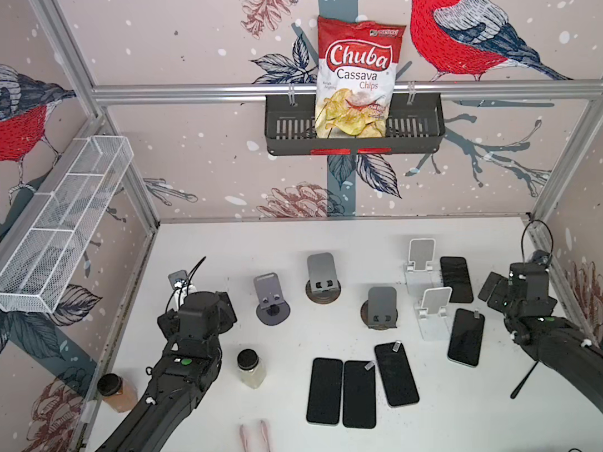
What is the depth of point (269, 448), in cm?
80.5
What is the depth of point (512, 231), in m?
1.215
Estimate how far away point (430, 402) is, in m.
0.875
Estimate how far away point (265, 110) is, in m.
0.907
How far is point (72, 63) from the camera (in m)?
0.876
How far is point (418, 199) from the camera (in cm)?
123.3
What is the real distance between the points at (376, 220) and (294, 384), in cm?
58.1
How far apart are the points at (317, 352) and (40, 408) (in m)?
0.567
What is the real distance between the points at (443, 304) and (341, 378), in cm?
29.9
